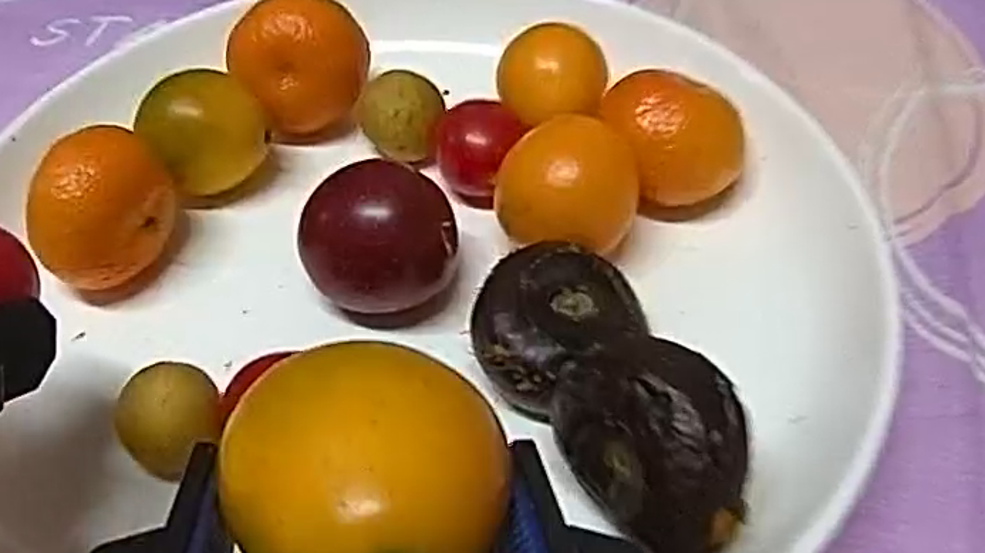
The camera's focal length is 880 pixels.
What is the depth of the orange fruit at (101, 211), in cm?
24.0
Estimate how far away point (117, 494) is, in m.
0.195
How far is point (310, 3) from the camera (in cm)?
26.7
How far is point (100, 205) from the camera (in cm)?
21.9
